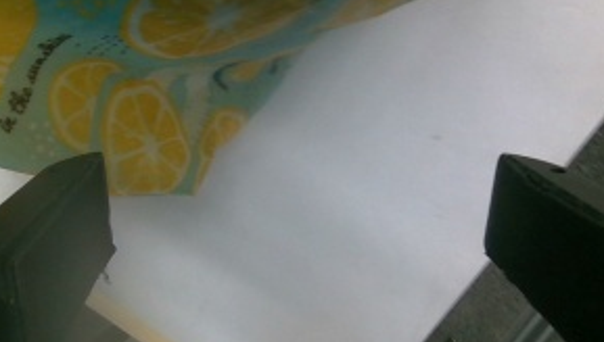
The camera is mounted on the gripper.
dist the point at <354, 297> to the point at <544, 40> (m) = 0.195
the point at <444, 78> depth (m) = 0.279
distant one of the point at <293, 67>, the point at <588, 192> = point at <293, 67>
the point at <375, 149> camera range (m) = 0.283
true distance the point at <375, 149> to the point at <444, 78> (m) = 0.059
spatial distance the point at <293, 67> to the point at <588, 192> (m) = 0.206
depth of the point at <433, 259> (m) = 0.298
